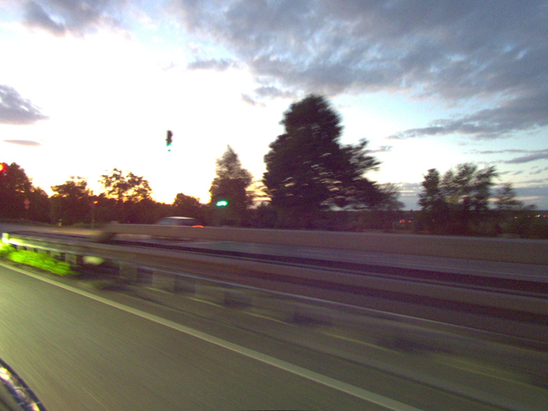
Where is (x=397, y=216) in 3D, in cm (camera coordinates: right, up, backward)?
(2607, -227, -7210)

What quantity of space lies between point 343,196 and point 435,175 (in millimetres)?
52108

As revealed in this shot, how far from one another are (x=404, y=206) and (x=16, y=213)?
3249 inches

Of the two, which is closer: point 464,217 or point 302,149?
point 302,149

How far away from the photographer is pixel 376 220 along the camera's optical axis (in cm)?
7573

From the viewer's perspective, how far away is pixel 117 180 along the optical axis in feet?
226

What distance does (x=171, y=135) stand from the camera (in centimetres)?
2098

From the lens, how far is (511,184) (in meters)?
64.1

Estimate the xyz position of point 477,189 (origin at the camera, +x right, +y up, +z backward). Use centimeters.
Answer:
(3739, 276, -6223)

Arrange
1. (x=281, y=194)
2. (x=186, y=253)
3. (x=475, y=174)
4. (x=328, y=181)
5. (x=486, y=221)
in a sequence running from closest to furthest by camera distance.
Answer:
(x=186, y=253) < (x=281, y=194) < (x=328, y=181) < (x=486, y=221) < (x=475, y=174)

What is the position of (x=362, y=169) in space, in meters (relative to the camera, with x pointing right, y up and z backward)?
(7.20, 2.84, -27.69)

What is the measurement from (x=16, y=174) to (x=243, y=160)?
64808mm

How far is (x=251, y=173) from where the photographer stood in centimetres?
3144

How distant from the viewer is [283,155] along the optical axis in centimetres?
2621

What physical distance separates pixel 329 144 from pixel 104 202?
54.5 meters

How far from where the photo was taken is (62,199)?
47.9 metres

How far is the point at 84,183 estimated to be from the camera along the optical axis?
48.5 meters

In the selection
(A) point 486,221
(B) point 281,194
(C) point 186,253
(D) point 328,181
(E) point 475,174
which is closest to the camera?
(C) point 186,253

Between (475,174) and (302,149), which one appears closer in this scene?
(302,149)

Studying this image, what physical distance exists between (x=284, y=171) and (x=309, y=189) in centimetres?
267

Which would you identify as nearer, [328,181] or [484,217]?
[328,181]

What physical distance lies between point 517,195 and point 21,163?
102039 millimetres

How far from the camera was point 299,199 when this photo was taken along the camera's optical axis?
79.2 feet
